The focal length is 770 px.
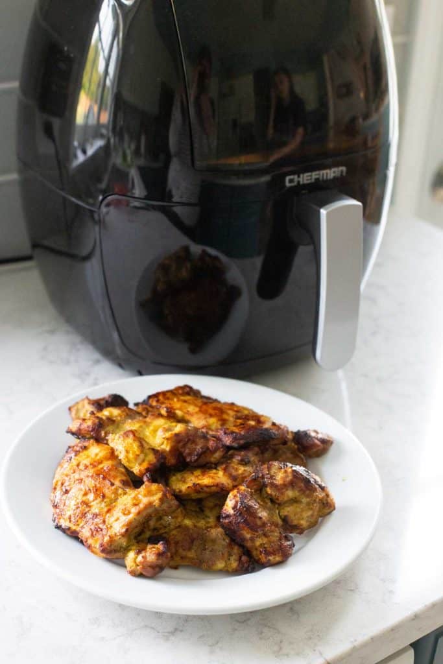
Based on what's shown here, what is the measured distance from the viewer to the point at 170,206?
0.62 metres

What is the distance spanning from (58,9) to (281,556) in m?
0.48

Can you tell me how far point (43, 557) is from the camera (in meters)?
0.48

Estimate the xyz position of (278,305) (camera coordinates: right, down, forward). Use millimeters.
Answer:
(51, -24, 695)

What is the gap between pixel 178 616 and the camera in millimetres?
497

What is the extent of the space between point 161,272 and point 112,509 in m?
0.23

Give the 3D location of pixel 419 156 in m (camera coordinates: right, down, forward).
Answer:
(0.34, -0.30, 1.34)

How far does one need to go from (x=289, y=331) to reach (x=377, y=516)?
24 cm

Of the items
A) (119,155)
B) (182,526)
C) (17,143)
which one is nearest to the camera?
(182,526)

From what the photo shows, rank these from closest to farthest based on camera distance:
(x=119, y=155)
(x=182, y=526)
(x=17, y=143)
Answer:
(x=182, y=526) → (x=119, y=155) → (x=17, y=143)

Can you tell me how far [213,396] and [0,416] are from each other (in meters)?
0.19

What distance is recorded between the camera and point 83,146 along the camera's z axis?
2.08ft

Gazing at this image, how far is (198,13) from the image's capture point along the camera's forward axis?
22.5 inches

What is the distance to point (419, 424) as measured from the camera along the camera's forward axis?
0.70 metres

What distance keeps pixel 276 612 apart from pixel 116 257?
32 cm

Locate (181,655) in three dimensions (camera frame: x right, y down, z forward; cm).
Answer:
(-2, 20, 47)

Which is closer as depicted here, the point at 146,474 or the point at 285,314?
the point at 146,474

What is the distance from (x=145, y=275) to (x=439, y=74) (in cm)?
82

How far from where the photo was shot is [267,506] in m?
0.51

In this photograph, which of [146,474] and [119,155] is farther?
[119,155]

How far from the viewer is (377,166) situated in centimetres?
70

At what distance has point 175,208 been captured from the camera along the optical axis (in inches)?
24.4
